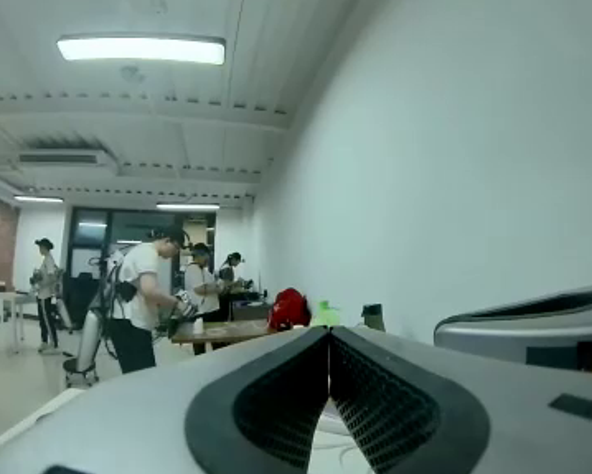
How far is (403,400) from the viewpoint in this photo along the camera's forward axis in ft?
0.211

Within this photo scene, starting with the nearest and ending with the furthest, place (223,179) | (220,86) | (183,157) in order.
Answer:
(220,86)
(183,157)
(223,179)

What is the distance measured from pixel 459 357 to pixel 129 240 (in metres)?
5.582

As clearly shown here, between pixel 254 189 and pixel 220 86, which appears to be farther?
pixel 254 189

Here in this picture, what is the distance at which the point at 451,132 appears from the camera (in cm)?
66.5

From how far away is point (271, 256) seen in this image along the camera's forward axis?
10.625ft

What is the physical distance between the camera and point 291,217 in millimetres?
2468

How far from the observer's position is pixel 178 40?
1175 mm

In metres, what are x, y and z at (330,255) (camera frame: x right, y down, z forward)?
(0.218, 0.117, 1.568)

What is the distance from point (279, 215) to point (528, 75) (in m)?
2.663

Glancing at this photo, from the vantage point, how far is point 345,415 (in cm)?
10.0

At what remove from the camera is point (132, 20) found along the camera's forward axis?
124.8 cm

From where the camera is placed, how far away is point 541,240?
42.0cm

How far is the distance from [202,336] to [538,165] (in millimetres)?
1916

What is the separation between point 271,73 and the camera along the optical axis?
2046mm

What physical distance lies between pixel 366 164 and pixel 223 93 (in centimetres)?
192.4

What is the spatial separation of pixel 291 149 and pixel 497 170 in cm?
231.7

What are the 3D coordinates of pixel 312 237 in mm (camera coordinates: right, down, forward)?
(123, 1, 1876)

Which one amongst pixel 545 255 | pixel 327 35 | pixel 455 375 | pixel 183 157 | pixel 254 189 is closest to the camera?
pixel 455 375

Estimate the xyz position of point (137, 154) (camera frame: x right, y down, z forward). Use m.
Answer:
(-2.422, -1.185, 3.360)

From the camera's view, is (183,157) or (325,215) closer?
(325,215)

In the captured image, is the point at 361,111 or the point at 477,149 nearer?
the point at 477,149

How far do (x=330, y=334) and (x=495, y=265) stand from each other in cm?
67.1
